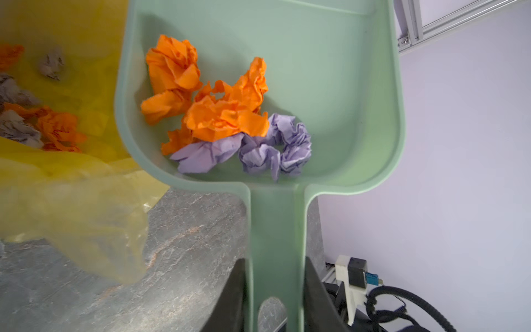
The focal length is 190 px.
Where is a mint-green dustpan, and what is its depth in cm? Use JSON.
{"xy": [339, 95], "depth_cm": 13.2}
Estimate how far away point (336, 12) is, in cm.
13.3
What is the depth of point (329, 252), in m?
0.80
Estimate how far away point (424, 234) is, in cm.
60.9
